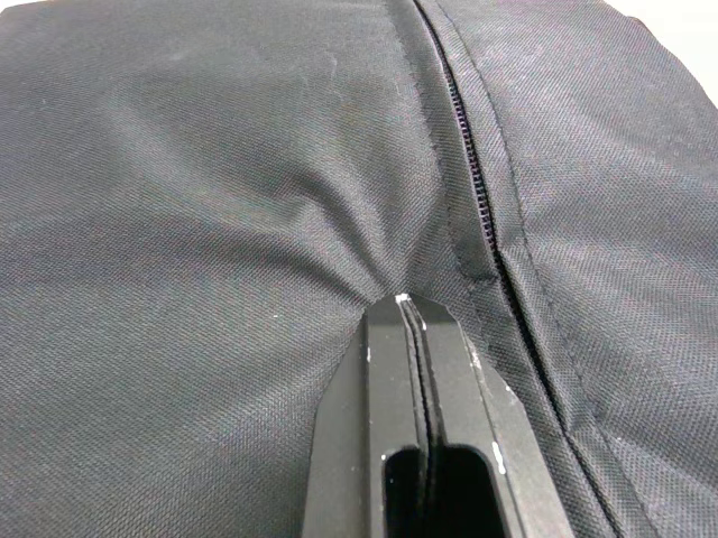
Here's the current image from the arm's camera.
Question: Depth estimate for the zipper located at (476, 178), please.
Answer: 0.105 metres

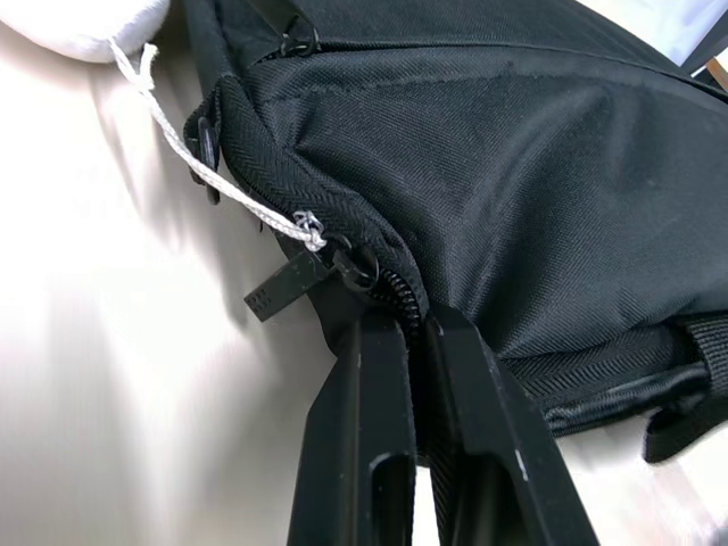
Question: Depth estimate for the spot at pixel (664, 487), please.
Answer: 0.176 metres

